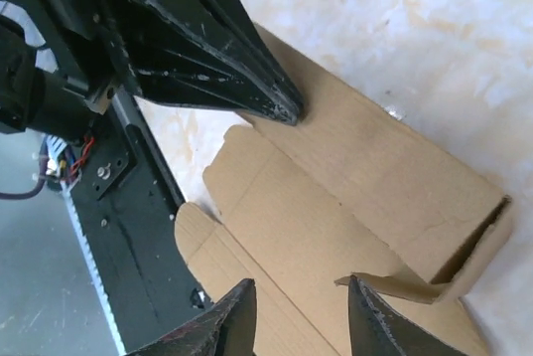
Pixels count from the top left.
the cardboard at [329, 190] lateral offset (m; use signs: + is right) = 0.012
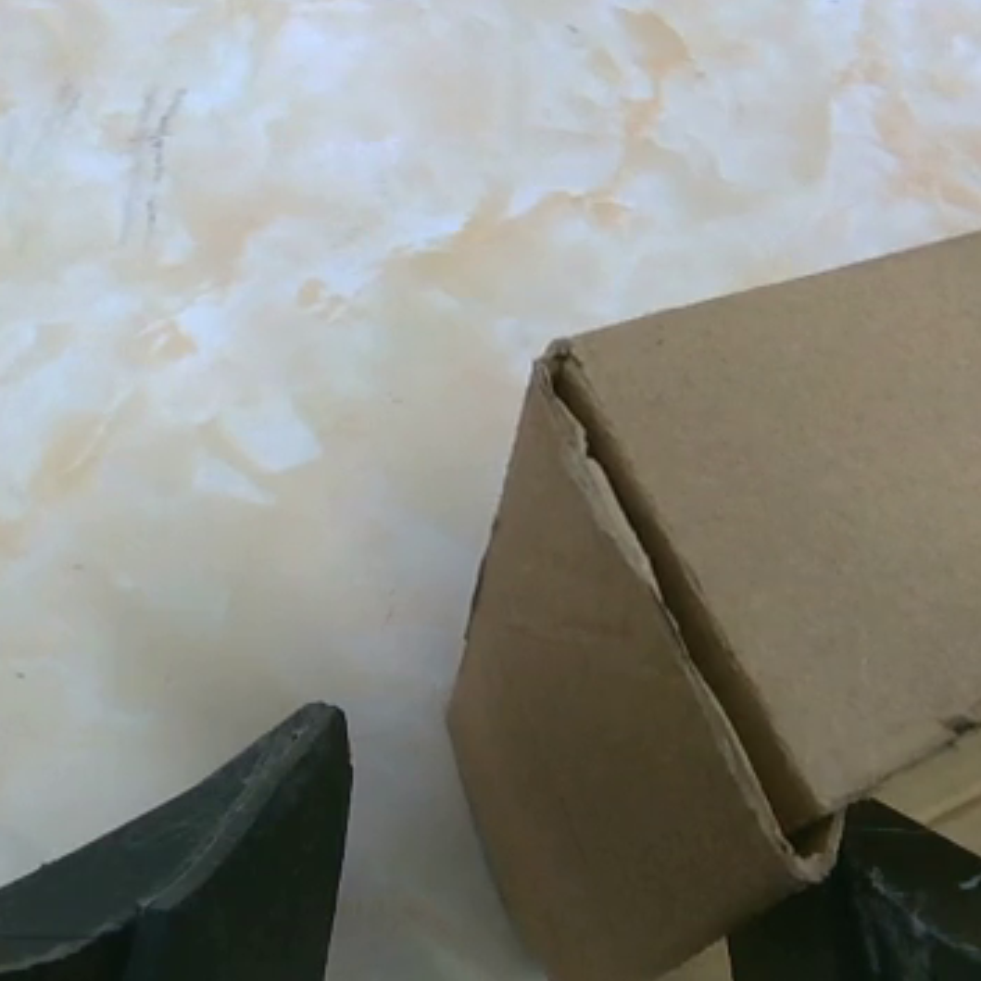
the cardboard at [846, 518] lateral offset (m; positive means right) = 0.029
